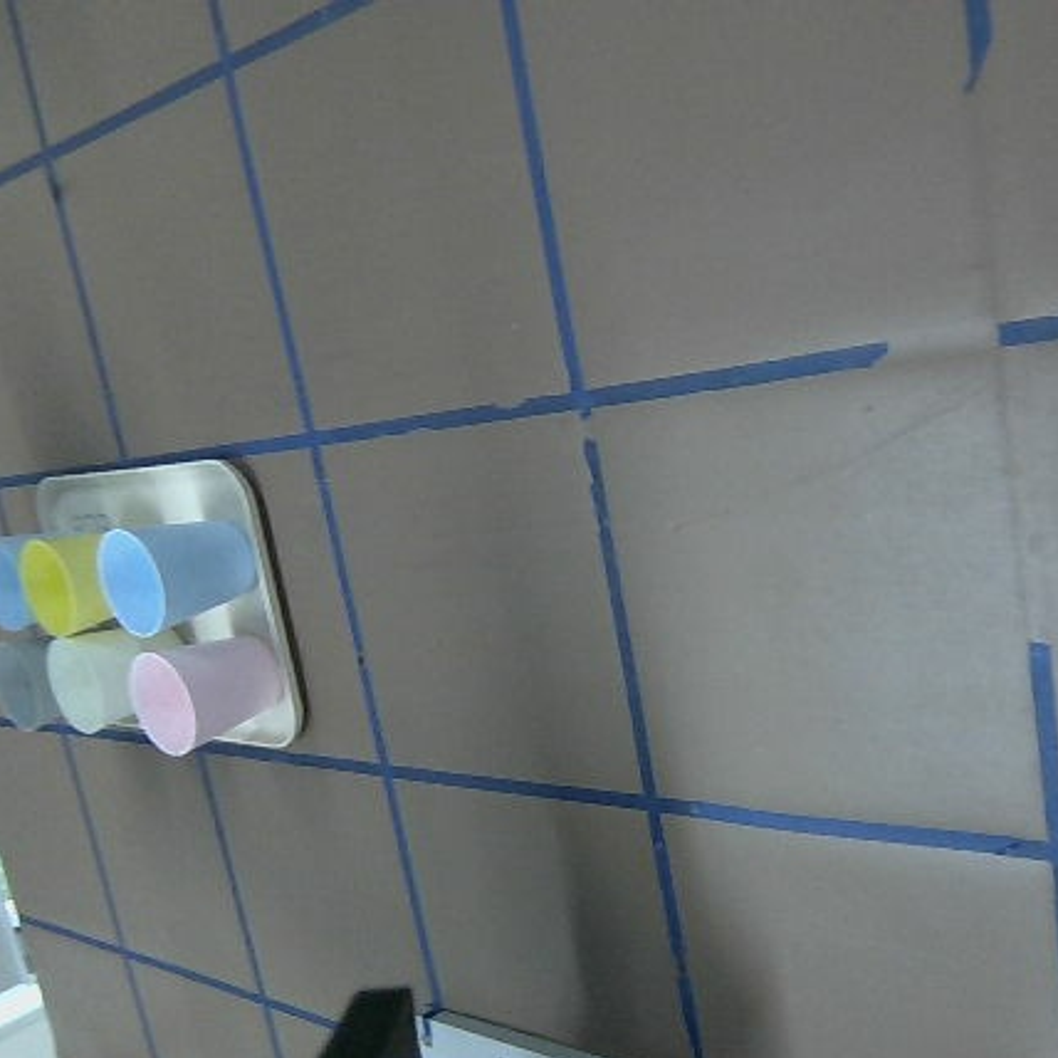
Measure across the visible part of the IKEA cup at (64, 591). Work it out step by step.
Physical size ≈ 7.2 cm
Edges: (57, 537), (70, 633)
Apparent size = √((70 - 57)² + (633 - 537)²) = 97 px
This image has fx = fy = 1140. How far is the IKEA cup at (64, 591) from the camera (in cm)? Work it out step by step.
Distance from the camera = focal length × physical size / apparent size = 1140 × 7.2 / 97 = 84.6 cm
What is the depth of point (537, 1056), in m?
0.790
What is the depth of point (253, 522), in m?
0.826
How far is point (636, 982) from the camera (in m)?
0.727
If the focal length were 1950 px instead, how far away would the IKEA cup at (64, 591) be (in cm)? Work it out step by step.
Distance from the camera = focal length × physical size / apparent size = 1950 × 7.2 / 97 = 144.7 cm
